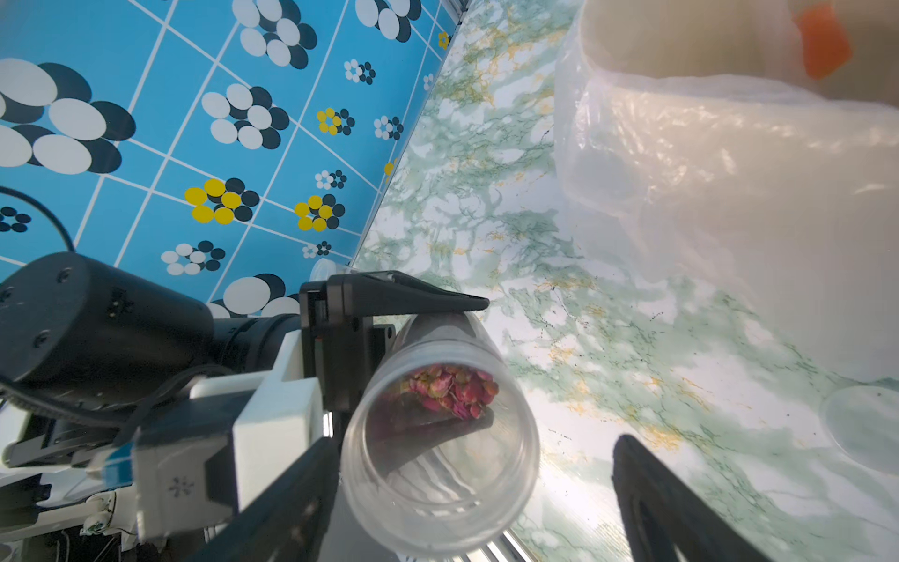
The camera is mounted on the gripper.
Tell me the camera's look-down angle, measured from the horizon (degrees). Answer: ~50 deg
